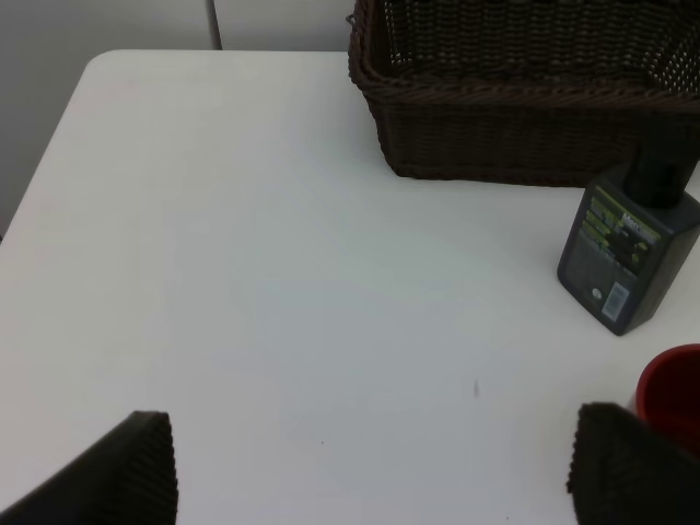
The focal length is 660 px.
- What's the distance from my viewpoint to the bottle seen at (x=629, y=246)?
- 16.1 inches
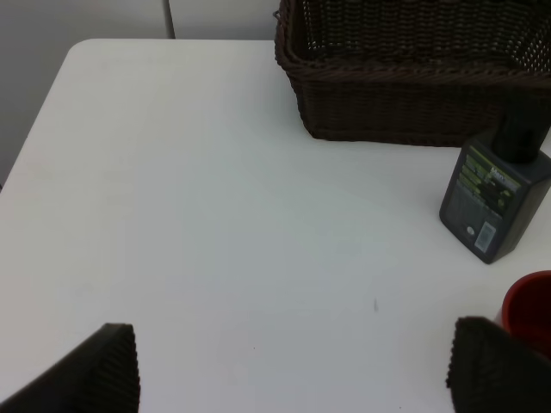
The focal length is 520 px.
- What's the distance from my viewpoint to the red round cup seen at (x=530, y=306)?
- 14.6 inches
